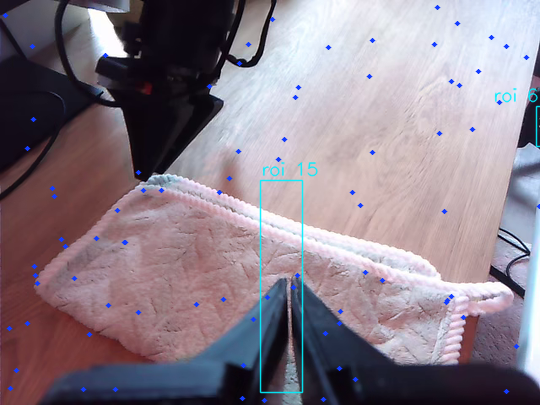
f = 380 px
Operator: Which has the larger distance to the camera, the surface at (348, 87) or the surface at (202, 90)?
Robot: the surface at (348, 87)
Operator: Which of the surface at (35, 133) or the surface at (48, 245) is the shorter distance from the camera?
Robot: the surface at (48, 245)
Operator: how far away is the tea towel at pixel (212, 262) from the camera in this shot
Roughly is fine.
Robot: 0.29 m
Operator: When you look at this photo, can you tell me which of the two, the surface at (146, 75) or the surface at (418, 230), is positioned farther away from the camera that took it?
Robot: the surface at (418, 230)
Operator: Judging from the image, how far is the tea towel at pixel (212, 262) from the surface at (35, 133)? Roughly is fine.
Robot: 0.27 m
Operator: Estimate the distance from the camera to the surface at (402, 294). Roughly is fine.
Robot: 0.26 m
